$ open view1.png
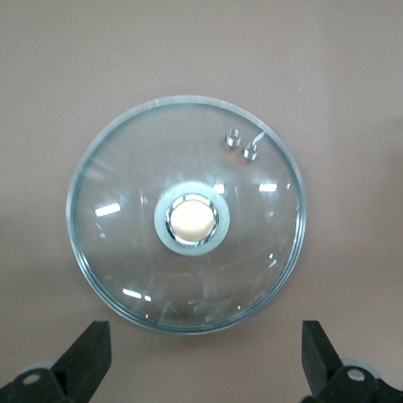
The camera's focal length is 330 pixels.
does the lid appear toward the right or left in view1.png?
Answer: Left.
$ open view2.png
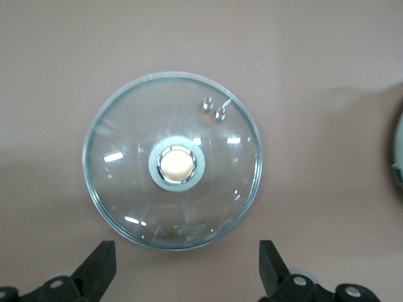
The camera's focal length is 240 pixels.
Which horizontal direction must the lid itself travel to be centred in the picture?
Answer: Right.
